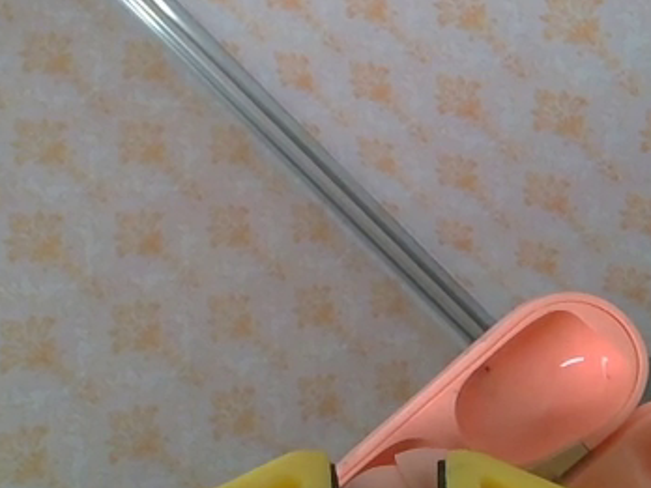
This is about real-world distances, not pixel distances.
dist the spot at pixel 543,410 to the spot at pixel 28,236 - 647 millimetres
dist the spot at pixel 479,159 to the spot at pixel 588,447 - 614 millimetres
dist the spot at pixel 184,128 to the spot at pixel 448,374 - 707 millimetres
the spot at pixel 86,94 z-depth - 743 millimetres
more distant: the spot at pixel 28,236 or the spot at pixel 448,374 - the spot at pixel 28,236
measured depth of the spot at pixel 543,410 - 107 millimetres
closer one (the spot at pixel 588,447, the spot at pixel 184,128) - the spot at pixel 588,447
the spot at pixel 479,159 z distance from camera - 697 millimetres
